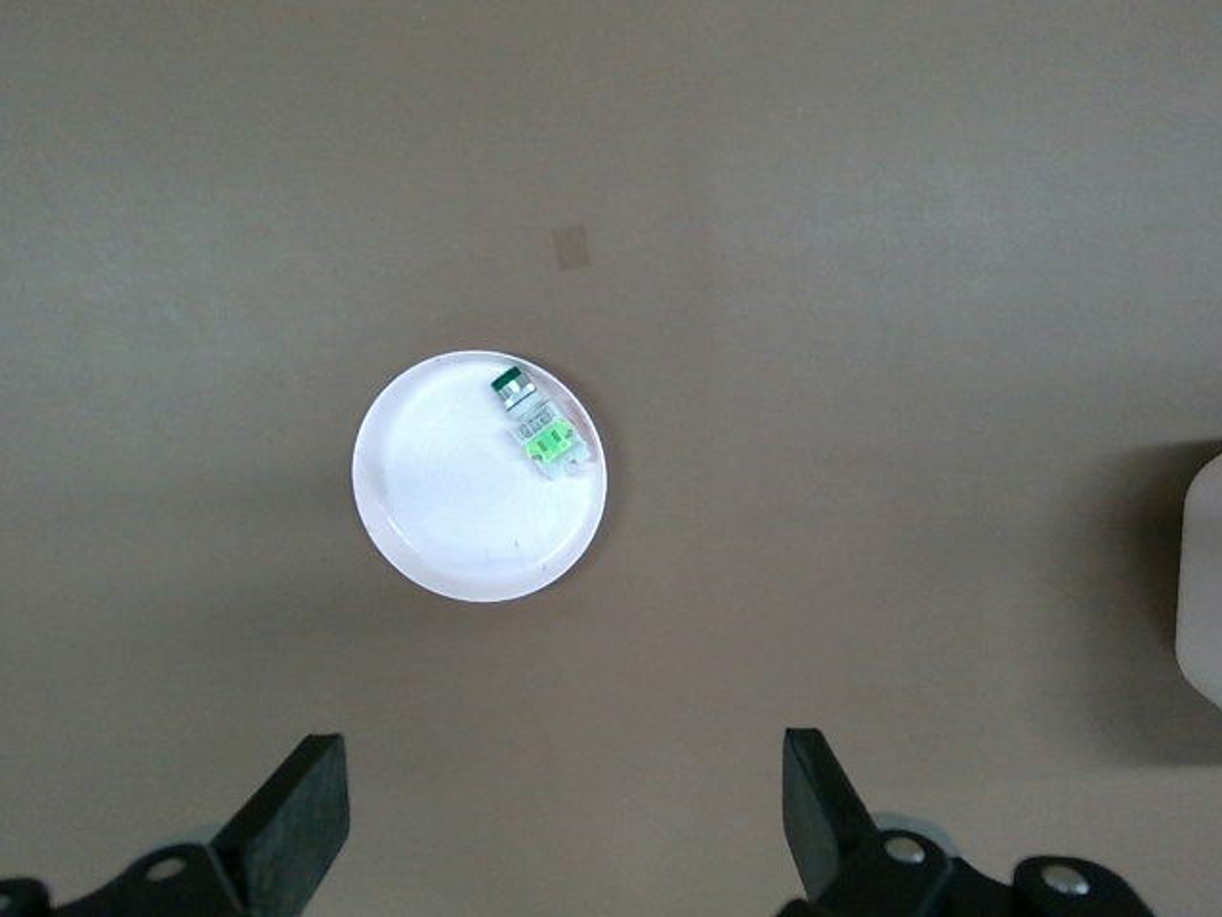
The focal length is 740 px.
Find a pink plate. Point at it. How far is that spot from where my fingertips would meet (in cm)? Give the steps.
Where the fingertips would meet: pixel (570, 746), depth ≈ 16.4 cm
Pink plate: pixel (459, 516), depth ≈ 56.0 cm
Forward = object depth − fingertip depth = 56.0 − 16.4 = 39.6 cm
Right of the fingertips ≈ -10.9 cm
Down from the fingertips ≈ -2.4 cm
Distance = √(forward² + right² + down²) = √(39.6² + (-10.9)² + (-2.4)²) = 41.1 cm
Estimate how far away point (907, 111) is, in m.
0.507
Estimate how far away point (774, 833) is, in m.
0.603
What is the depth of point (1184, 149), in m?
0.508
